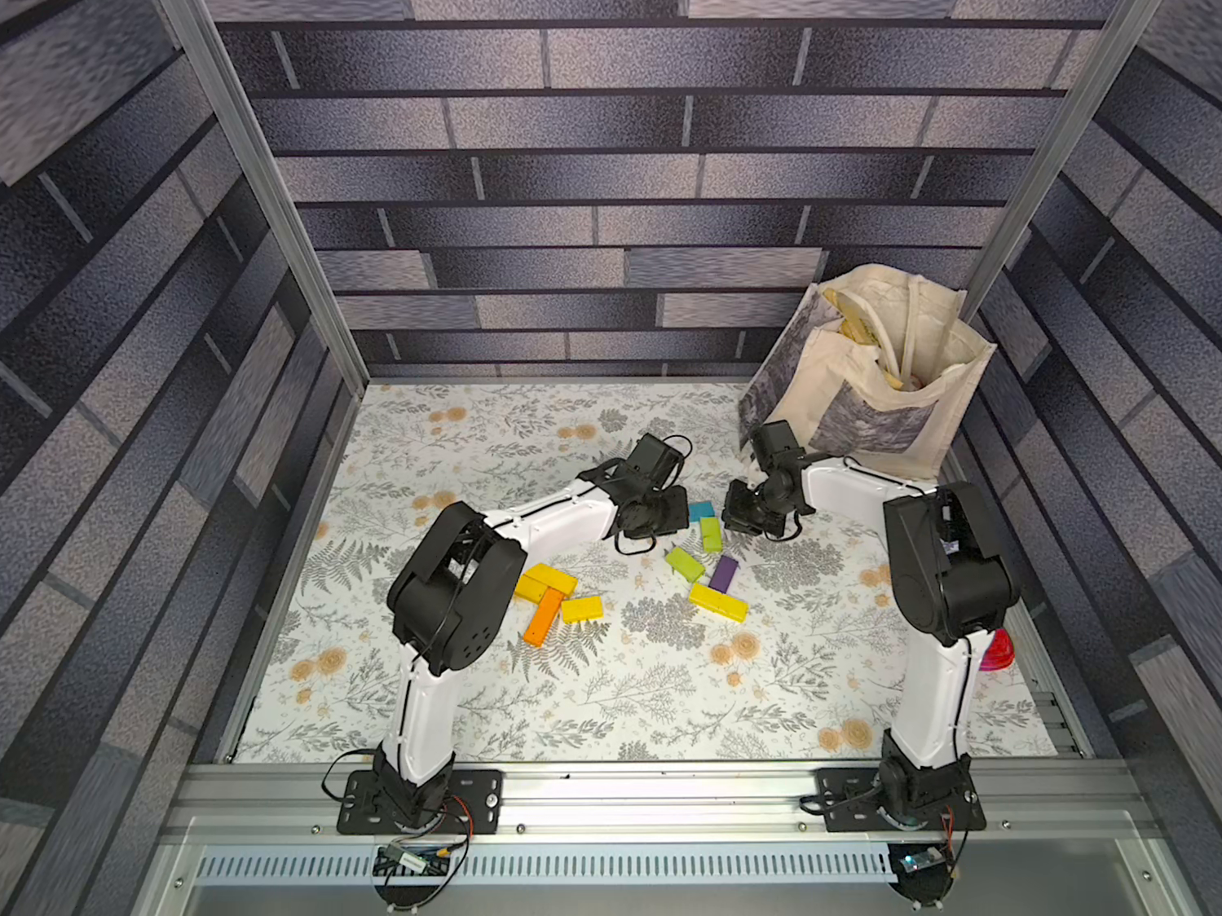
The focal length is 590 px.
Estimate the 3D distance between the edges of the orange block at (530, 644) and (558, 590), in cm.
9.0
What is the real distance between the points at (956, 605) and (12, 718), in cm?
87.2
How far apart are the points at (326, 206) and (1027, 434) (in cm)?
120.8
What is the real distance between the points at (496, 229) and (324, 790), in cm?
85.8
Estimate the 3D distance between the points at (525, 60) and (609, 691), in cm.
89.5
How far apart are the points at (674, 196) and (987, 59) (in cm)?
46.3
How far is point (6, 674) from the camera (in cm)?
54.0
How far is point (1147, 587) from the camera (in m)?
0.747
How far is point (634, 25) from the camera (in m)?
0.792
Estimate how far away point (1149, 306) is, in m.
0.742
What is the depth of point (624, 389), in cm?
122.5
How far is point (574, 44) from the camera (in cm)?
80.7
